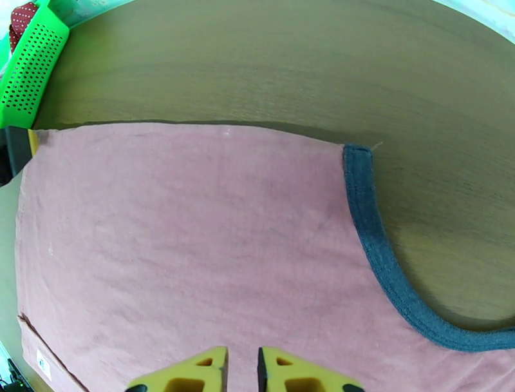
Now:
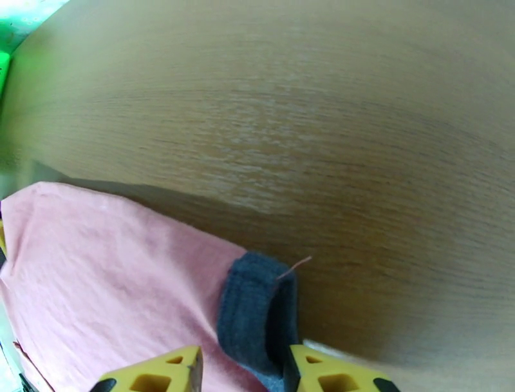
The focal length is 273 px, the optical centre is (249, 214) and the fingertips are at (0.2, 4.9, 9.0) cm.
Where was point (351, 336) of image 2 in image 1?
[405, 214]
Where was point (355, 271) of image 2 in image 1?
[402, 172]
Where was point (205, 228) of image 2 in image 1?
[312, 137]
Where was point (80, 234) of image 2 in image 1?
[186, 161]
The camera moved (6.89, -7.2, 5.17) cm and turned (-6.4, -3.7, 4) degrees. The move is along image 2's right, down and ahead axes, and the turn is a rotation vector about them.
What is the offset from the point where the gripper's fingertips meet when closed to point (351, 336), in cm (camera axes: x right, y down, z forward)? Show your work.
Same point in image 1: (405, 214)
Lens distortion: too large to triangulate
Depth: about 9.4 cm
Right of the camera: about 4.0 cm
Down from the camera: about 4.8 cm
From the fingertips = (right, down, depth) - fingertips = (4.0, 4.8, 9.4) - (0.2, 4.9, 9.0) = (3.8, -0.1, 0.4) cm
Would the fingertips close on that exact spot? maybe
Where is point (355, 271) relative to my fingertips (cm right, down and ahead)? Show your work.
Same point in image 1: (402, 172)
Lens distortion: too large to triangulate
Depth: about 9.1 cm
Right of the camera: about 3.8 cm
Down from the camera: about 2.1 cm
From the fingertips = (right, down, depth) - fingertips = (3.8, 2.1, 9.1) - (0.2, 4.9, 9.0) = (3.6, -2.8, 0.1) cm
Would the fingertips close on that exact spot? no
